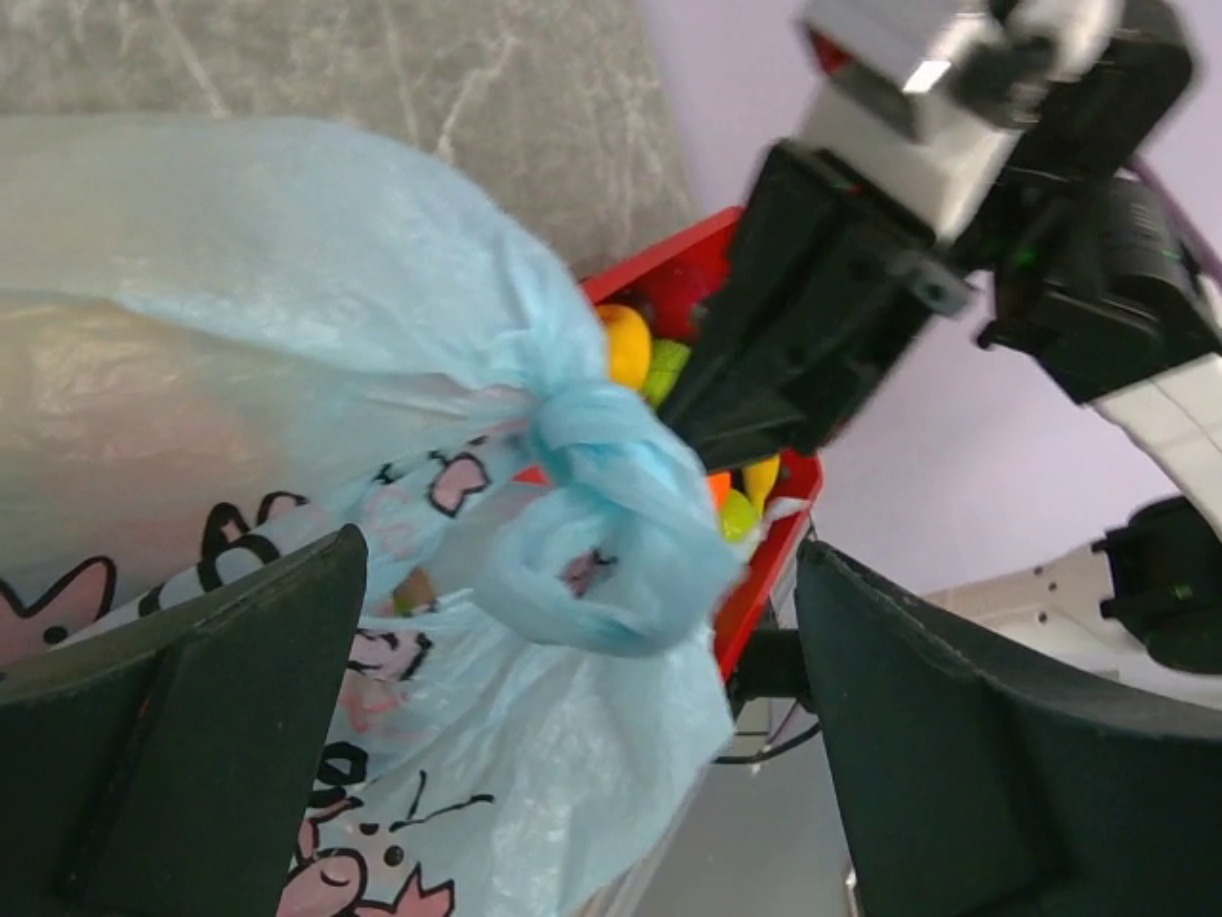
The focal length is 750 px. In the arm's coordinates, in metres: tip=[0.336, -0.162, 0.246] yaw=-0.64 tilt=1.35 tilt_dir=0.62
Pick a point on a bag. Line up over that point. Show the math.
Bag: pixel (277, 333)
Where the gripper would land: (90, 614)
Gap right in the picture ≈ -0.027 m (measured in the arm's xy plane; from this camera angle, the point appears right of the landing spot)
Gap up in the picture ≈ 0.060 m
Picture right, in the arm's axes = (cos(yaw), sin(yaw)) = (cos(-0.64), sin(-0.64)) = (0.802, -0.597)
Picture up, in the arm's axes = (-sin(yaw), cos(yaw)) = (0.597, 0.802)
Move = gap right * picture right + gap up * picture up = -0.027 * (0.802, -0.597) + 0.060 * (0.597, 0.802) = (0.014, 0.064) m
Goal = tip + move = (0.336, -0.162) + (0.014, 0.064) = (0.350, -0.098) m
Distance to move = sqrt(0.014^2 + 0.064^2) = 0.066 m
Already lined up (within 0.02 m)? 0.066 >= 0.02, so no
